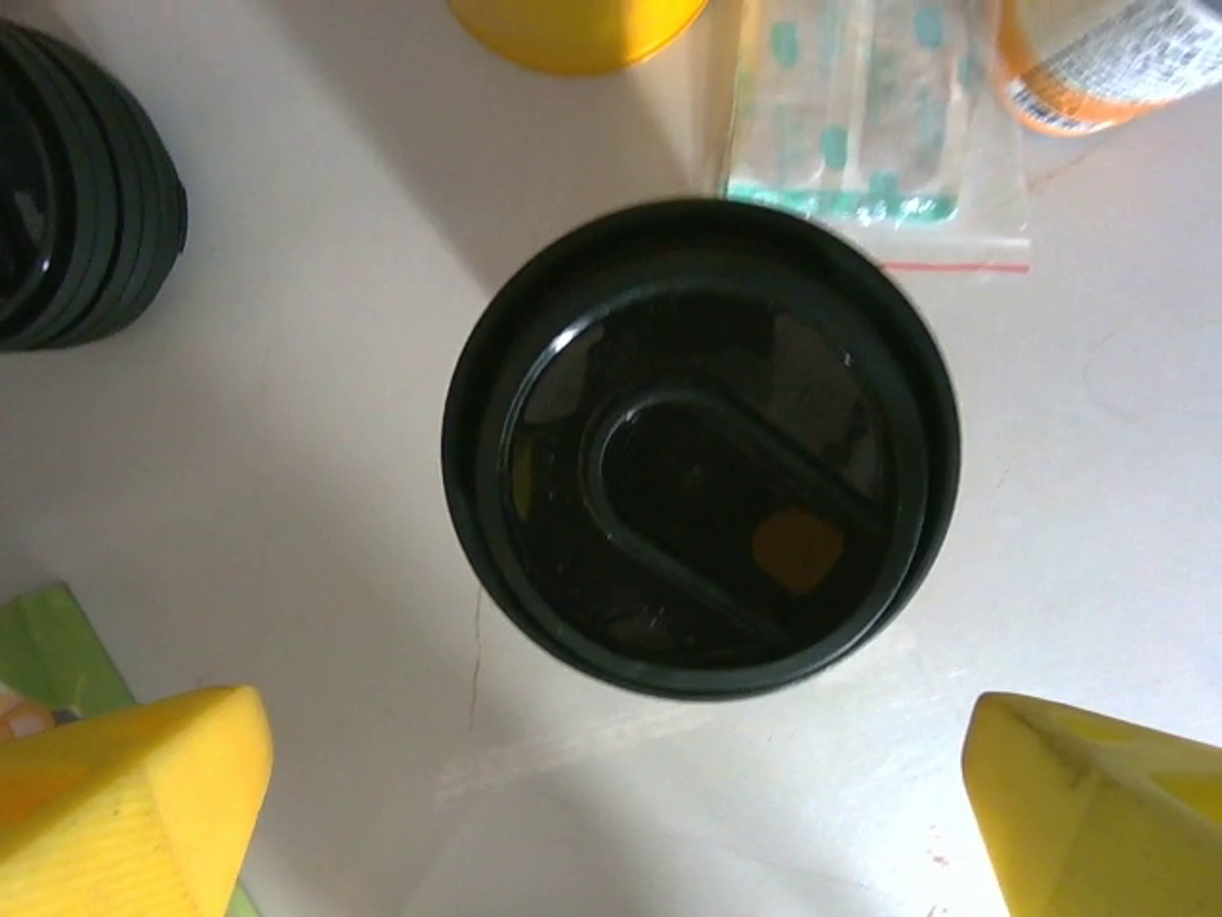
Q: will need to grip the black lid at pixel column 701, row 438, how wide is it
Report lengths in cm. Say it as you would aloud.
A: Eight centimetres
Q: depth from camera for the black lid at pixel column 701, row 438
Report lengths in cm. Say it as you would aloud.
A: Twelve centimetres
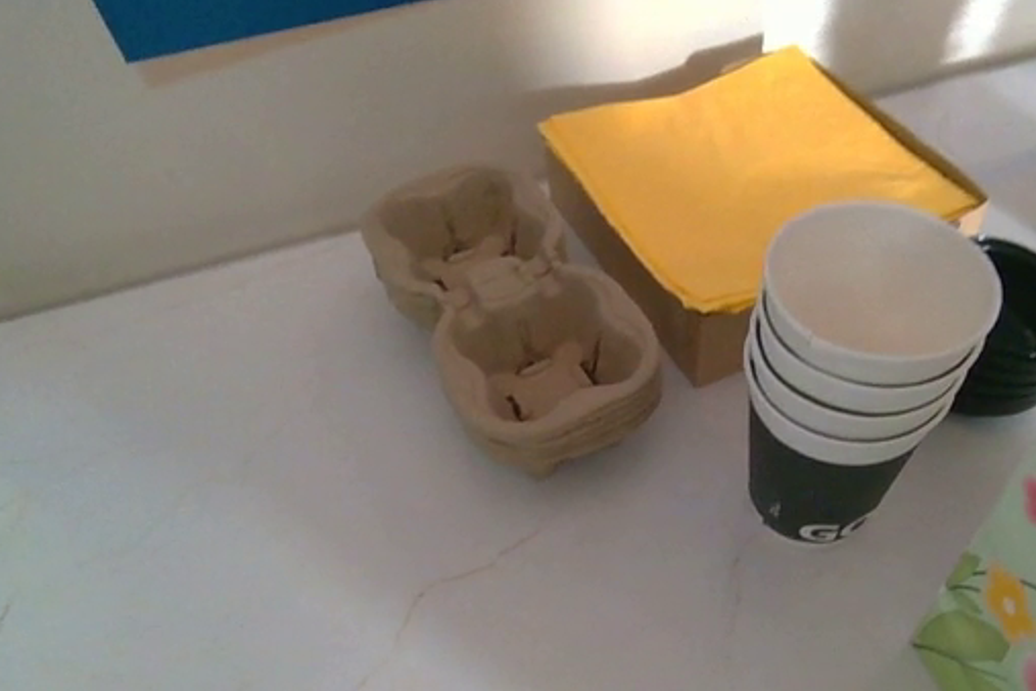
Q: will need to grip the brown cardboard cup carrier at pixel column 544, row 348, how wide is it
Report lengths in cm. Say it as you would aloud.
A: Ten centimetres
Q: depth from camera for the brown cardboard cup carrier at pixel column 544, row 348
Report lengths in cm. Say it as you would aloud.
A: Forty-five centimetres
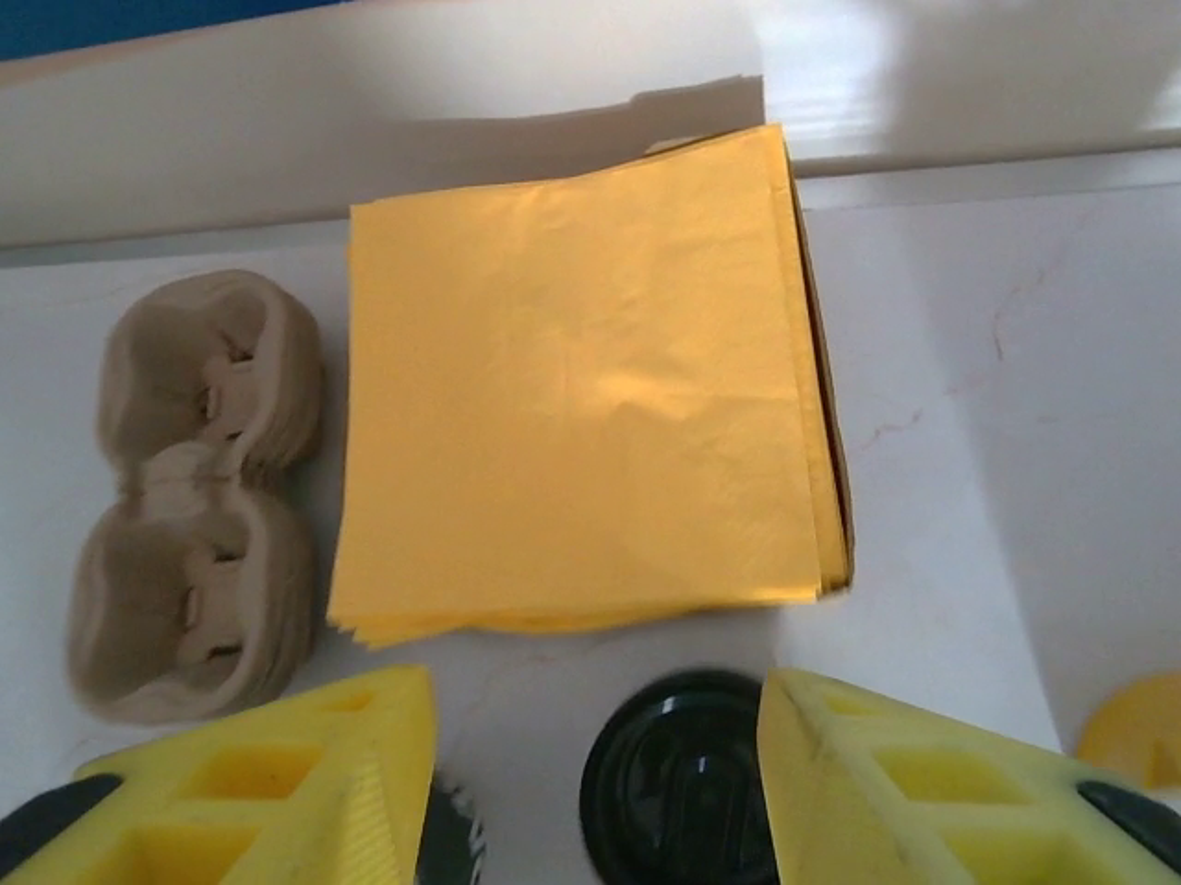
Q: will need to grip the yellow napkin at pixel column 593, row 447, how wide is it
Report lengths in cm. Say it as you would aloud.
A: Twenty-one centimetres
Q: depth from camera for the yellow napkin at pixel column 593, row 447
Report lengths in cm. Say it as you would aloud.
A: Thirty-one centimetres
